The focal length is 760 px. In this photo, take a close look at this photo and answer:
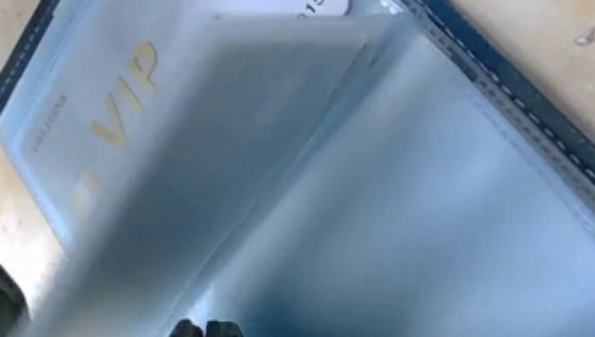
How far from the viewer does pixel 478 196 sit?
0.121 metres

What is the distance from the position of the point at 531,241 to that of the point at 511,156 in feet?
0.044

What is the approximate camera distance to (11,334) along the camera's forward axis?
4.86 inches

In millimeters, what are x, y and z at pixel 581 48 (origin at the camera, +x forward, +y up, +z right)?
(122, 18, 43)

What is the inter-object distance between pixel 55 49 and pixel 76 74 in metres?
0.011

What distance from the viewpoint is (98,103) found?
0.171m

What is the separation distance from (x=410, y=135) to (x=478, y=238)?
0.067 feet

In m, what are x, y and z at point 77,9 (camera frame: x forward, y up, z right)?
(0.176, 0.037, -0.051)

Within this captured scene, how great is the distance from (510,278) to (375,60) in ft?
0.139

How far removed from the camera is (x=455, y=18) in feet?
0.430

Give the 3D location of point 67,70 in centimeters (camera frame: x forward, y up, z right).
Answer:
(17.8, 2.3, -5.5)

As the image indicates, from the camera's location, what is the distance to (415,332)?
0.125 m

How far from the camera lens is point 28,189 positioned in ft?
0.623

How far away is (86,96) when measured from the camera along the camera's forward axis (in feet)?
0.572

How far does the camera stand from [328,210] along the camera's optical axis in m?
0.135

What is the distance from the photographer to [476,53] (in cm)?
12.8
